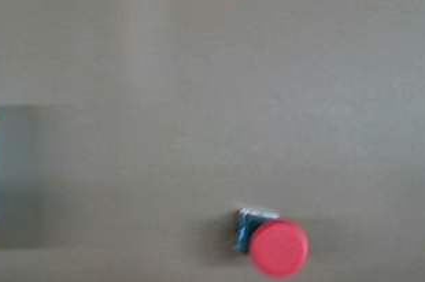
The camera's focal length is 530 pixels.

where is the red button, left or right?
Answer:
right
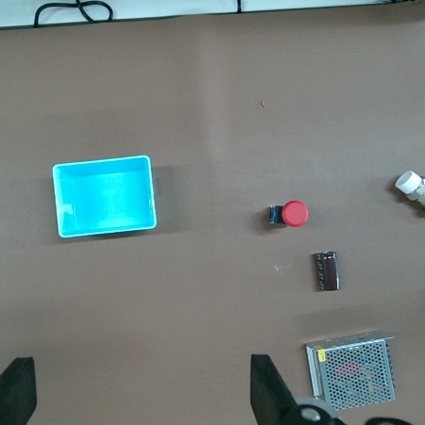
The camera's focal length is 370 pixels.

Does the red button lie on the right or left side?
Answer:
right
